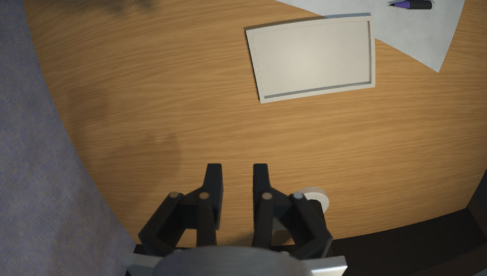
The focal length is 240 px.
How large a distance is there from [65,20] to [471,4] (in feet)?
2.463

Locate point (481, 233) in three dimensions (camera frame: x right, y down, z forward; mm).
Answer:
(748, 301, 443)

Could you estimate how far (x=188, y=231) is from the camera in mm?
600

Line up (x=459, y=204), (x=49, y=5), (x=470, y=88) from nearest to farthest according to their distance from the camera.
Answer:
(x=49, y=5) → (x=470, y=88) → (x=459, y=204)

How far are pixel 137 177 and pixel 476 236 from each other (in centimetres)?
98.6

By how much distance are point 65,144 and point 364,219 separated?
75.3cm

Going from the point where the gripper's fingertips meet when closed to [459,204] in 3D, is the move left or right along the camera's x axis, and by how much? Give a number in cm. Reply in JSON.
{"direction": "right", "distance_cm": 70.3}

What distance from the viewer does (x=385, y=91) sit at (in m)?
0.366

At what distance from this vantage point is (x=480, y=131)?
39.0cm

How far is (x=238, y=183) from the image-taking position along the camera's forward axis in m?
0.492

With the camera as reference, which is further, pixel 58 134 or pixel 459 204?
pixel 459 204

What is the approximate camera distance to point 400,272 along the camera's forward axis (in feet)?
1.508

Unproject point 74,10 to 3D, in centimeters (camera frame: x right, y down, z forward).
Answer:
(-29.5, -22.3, 30.6)

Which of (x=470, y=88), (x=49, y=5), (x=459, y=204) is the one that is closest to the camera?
(x=49, y=5)

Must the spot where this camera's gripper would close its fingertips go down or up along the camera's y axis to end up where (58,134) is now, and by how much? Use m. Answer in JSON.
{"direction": "up", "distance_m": 0.032}

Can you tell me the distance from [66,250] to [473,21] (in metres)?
0.952

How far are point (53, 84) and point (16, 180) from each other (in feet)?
0.684

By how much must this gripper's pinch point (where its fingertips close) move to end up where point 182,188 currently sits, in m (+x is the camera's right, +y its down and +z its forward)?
(-0.131, 0.087, 0.367)

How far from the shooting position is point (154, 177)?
1.630 ft

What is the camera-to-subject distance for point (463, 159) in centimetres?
43.5

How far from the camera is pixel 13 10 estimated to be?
265mm

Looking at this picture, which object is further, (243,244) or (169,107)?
(243,244)

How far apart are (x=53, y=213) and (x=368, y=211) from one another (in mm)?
732

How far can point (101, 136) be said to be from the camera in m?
0.447

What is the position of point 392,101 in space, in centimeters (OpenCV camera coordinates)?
(27.0, -6.7, 37.4)

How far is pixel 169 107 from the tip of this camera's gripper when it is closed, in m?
0.301

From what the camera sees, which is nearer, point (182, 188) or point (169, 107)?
point (169, 107)
